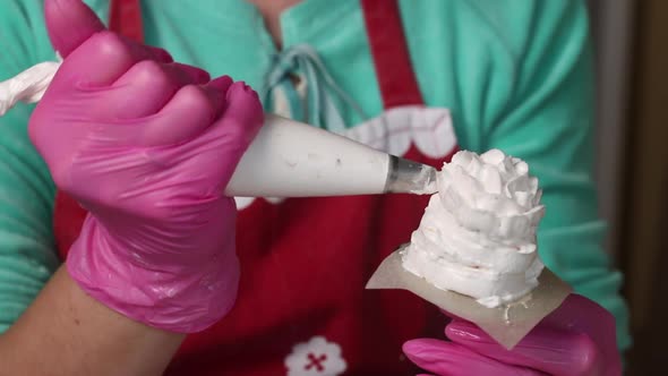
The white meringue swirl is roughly 7 cm across.
